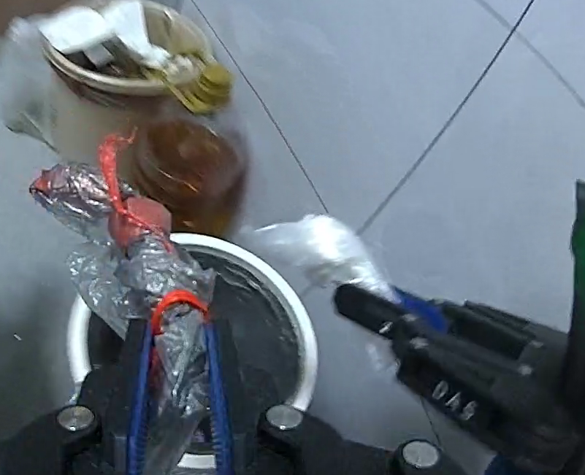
Input: depth of pixel (442, 11)
No need to be exact.
Output: 0.35 meters
Input: Compare the depth of pixel (31, 6) and pixel (400, 233); which is closer to the camera?
Output: pixel (400, 233)
Input: Assess if pixel (136, 33) is at a larger distance from the camera than pixel (442, 115).
Output: yes
Input: Compute the depth of pixel (505, 138) in camera coordinates. No need to be exact.
Output: 0.33 meters
